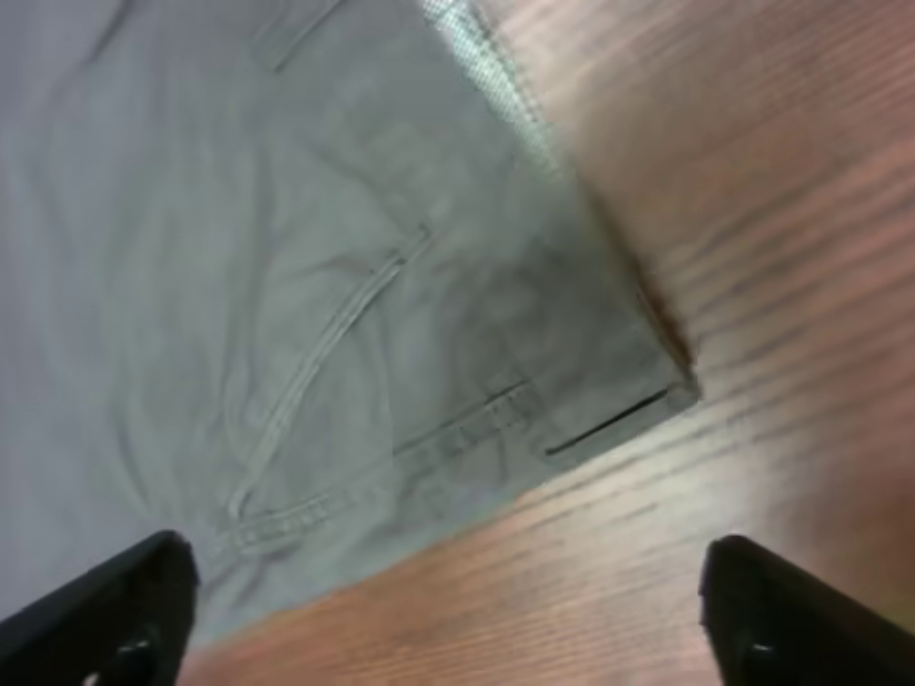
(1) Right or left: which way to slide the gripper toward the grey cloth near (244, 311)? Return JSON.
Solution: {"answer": "left"}
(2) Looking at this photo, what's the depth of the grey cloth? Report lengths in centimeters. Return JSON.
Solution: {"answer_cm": 23.0}
